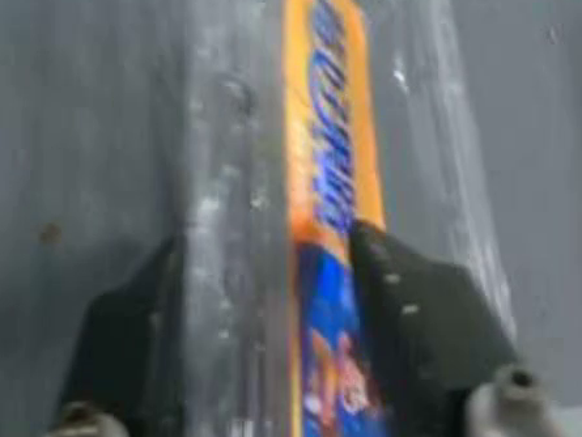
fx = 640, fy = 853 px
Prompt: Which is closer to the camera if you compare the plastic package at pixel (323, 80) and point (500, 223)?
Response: plastic package at pixel (323, 80)

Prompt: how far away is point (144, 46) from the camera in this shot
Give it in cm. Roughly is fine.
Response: 15

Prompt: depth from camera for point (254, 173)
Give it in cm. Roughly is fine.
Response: 14

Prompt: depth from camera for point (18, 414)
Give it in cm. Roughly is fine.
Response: 11

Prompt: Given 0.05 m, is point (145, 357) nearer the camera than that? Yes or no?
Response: no

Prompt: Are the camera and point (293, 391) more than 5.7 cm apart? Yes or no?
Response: yes

